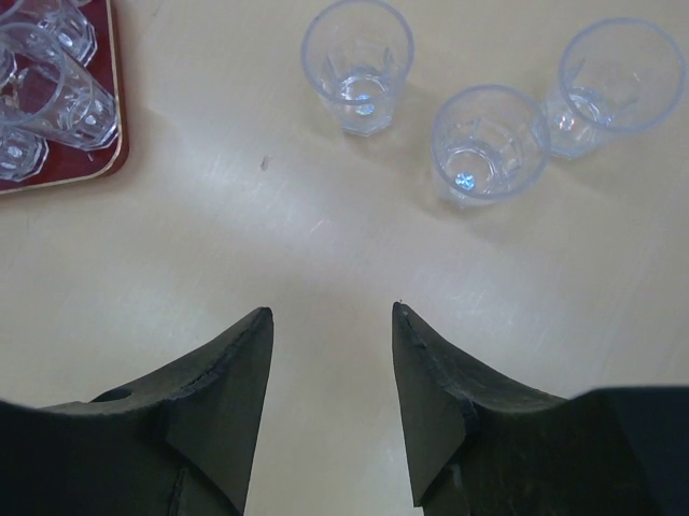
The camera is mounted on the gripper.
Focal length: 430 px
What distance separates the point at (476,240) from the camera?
around 29.1 centimeters
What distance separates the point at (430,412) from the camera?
around 8.3 centimeters
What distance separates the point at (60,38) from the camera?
around 31.6 centimeters
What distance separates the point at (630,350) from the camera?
around 27.5 centimeters
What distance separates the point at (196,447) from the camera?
around 7.4 centimeters
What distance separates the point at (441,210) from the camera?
around 29.5 centimeters
